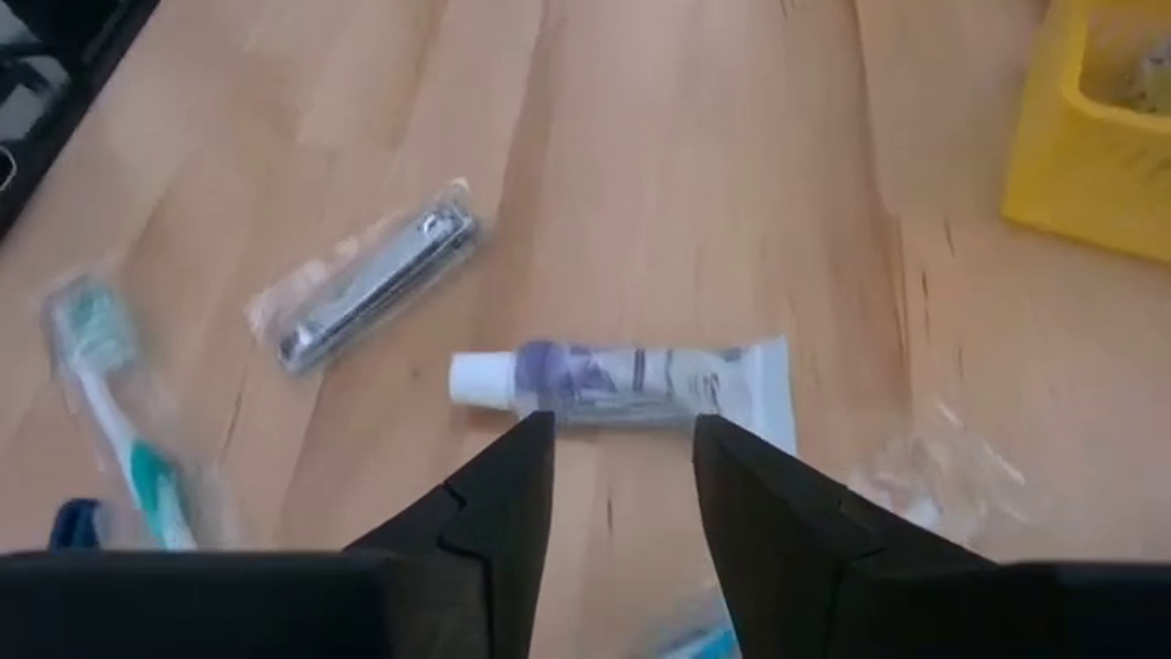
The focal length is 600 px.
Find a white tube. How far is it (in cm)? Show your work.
Position in the image: (623, 381)
Opposite edges: (451, 396), (791, 396)
Apparent span = 791 - 451 = 340 px
True span ≈ 9.7 cm
Depth = focal length · true span / apparent span = 600 · 9.7 / 340 = 17.1 cm
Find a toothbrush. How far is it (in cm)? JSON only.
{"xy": [149, 471], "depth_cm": 17.4}
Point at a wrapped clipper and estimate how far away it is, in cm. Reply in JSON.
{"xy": [359, 277], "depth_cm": 20.3}
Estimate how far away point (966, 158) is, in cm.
21.8
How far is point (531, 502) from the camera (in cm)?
7.9
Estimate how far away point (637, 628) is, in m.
0.155
